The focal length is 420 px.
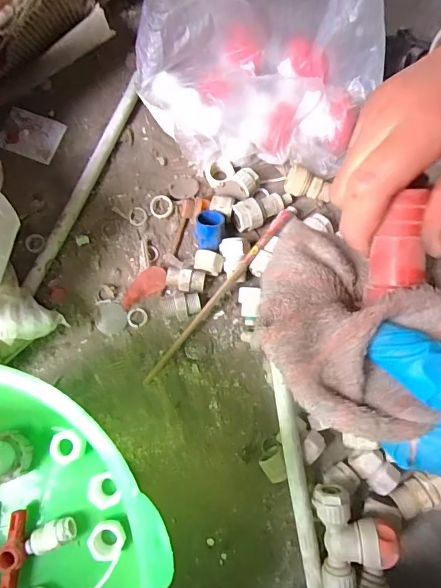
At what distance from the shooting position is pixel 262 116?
459 millimetres

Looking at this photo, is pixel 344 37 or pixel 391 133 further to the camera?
pixel 344 37

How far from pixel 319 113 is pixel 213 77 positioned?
120 mm

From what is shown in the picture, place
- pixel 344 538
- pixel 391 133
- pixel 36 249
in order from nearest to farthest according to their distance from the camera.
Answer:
pixel 391 133, pixel 344 538, pixel 36 249

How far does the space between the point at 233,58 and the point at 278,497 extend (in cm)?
44.6

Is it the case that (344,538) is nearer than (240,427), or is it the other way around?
(344,538)

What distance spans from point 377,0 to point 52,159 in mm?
371

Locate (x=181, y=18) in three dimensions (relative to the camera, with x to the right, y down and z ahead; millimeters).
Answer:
(-37, -263, 397)

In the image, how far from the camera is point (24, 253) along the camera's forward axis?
45.0cm

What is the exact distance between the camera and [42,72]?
0.468 meters

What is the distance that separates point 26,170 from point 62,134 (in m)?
0.060

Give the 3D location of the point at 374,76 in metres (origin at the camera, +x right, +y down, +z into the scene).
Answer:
(0.160, -0.226, 0.433)

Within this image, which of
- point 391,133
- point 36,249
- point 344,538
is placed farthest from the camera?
point 36,249

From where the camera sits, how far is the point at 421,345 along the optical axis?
0.168m

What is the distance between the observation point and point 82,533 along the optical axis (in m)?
0.389

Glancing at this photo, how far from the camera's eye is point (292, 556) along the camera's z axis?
15.52 inches

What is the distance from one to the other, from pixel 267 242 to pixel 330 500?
244mm

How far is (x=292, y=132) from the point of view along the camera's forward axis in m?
0.435

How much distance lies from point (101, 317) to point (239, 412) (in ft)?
0.569

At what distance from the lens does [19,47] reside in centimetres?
44.4

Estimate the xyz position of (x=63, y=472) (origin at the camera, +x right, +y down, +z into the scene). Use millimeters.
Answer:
(-157, 179, 417)

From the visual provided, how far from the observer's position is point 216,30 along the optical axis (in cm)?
41.5

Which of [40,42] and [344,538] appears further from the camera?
[40,42]
